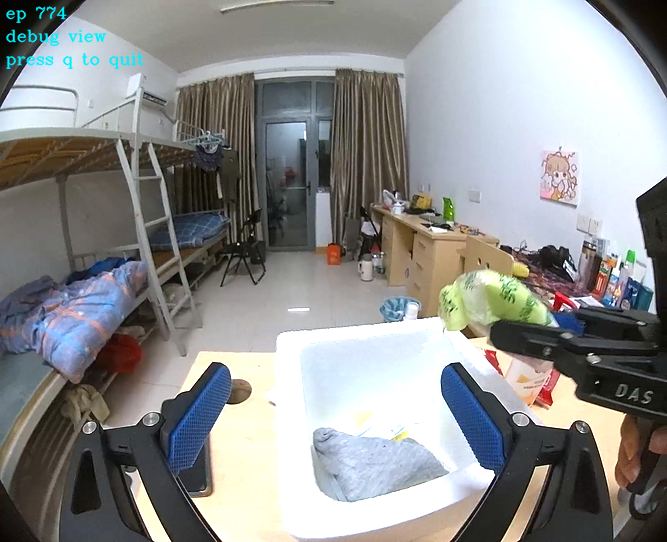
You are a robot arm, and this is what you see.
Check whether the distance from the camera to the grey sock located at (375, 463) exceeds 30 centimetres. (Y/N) N
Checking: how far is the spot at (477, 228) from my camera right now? around 166.9 centimetres
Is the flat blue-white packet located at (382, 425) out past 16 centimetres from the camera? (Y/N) Y
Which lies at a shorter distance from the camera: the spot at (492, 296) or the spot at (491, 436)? the spot at (491, 436)
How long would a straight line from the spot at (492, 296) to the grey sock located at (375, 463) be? around 16.1 centimetres
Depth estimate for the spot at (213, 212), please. around 300.6 centimetres
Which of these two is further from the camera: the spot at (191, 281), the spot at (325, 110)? the spot at (325, 110)
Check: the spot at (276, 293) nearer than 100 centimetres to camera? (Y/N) N
